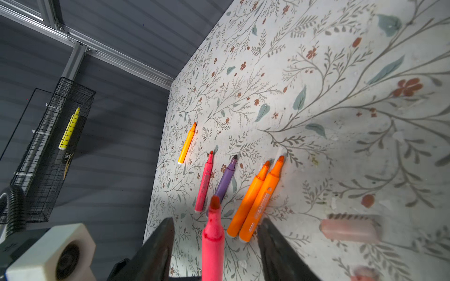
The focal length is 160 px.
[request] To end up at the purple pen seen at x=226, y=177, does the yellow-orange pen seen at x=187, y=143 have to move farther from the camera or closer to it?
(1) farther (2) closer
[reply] (2) closer
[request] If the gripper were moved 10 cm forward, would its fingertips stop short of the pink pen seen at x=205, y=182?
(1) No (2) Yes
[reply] (2) Yes
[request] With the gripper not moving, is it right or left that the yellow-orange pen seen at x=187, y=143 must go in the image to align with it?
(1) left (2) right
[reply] (2) right
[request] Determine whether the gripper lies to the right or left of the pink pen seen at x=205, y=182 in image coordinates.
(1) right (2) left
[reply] (1) right
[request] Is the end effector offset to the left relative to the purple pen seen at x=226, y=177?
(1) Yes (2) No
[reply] (1) Yes
